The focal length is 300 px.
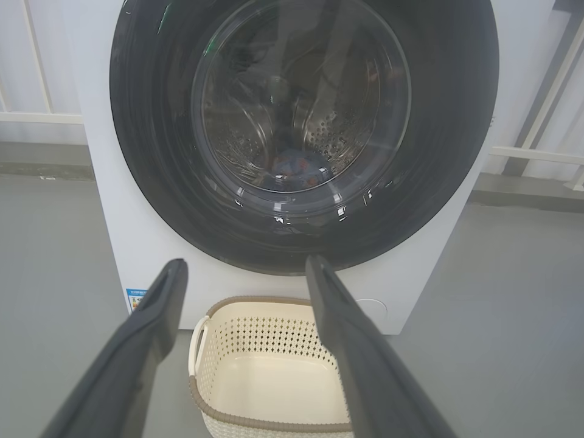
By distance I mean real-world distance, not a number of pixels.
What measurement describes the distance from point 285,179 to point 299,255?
0.125m

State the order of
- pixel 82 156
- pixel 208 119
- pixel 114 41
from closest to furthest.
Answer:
pixel 114 41, pixel 208 119, pixel 82 156

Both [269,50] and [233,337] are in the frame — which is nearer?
[269,50]

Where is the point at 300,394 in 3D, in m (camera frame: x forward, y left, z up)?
(0.552, -0.014, -0.321)

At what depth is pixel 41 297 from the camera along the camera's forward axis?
0.629 meters

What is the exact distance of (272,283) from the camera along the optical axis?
561 mm

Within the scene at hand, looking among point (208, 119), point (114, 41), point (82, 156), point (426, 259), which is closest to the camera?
point (114, 41)

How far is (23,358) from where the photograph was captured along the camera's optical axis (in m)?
0.508

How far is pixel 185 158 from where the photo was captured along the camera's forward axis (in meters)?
0.411

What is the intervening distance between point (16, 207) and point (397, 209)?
1.145m

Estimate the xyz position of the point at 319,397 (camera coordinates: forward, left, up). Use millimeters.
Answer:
(550, -48, -324)

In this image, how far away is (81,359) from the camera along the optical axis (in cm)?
52.1

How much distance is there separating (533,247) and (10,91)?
1904 mm

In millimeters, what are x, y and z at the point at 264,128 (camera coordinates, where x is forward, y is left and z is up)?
(450, 42, 138)

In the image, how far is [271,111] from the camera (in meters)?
0.439

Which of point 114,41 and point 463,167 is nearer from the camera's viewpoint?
point 114,41

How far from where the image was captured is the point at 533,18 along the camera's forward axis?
379 millimetres

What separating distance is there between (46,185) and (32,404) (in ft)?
2.788

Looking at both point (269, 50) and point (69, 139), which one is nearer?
point (269, 50)

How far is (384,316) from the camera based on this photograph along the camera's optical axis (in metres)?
0.637

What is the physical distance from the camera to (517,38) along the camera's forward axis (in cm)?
39.1

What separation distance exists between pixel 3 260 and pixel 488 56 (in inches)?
42.82

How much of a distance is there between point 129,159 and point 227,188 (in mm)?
148
